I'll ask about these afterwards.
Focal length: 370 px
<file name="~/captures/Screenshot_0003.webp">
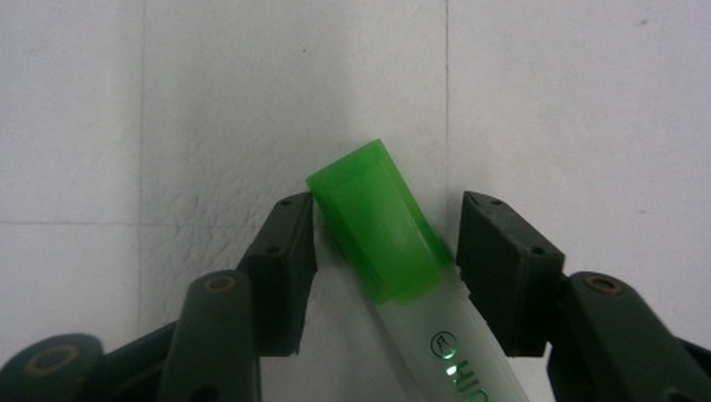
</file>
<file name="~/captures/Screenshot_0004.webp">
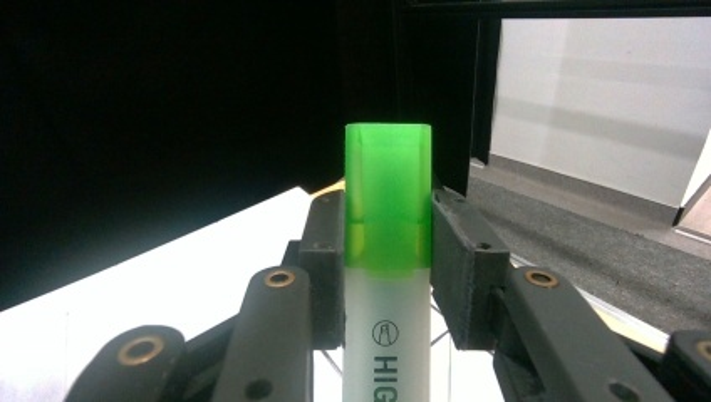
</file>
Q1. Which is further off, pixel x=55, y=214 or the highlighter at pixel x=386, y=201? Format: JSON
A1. {"result": "pixel x=55, y=214"}

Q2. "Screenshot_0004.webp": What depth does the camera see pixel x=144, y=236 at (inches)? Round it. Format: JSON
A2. {"result_in": 43}

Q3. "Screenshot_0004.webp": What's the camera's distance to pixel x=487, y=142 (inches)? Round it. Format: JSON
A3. {"result_in": 69}

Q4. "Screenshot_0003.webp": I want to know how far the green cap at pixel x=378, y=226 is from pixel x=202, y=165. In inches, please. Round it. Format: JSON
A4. {"result_in": 2}

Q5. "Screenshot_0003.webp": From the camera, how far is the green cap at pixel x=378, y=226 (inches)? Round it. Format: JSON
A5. {"result_in": 4}

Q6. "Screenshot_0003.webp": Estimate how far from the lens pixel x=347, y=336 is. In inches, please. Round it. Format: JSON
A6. {"result_in": 4}

